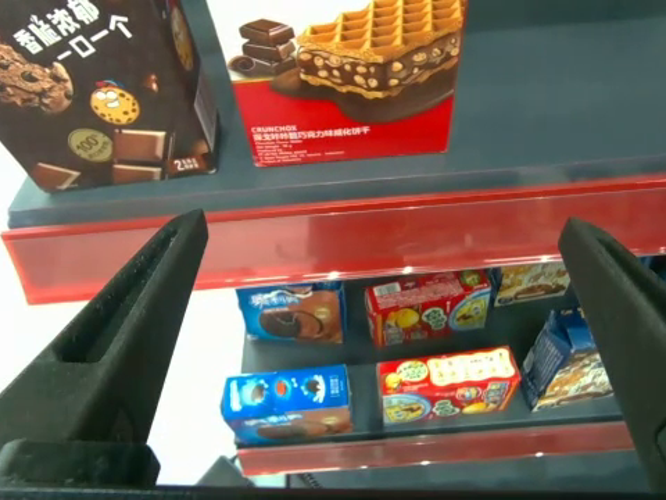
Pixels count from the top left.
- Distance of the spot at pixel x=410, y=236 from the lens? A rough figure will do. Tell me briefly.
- I'd say 21 cm.
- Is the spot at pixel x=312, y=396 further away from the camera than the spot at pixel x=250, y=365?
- no
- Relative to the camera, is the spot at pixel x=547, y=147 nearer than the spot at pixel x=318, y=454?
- yes
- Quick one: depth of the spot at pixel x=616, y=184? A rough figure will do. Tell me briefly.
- Depth: 20 cm.
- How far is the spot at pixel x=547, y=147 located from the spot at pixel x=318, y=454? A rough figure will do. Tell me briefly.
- Looks like 42 cm.
